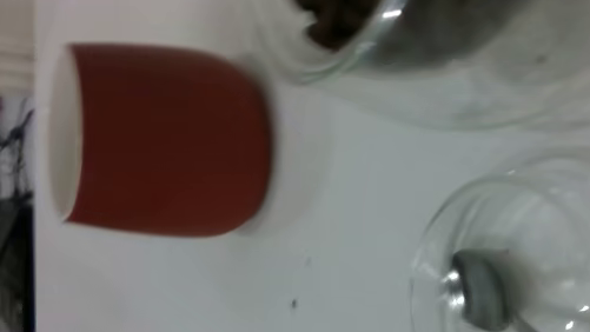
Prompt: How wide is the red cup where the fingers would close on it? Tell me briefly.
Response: Maybe 10.7 cm.

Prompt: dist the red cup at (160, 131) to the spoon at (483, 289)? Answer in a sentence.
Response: They're about 17.1 cm apart.

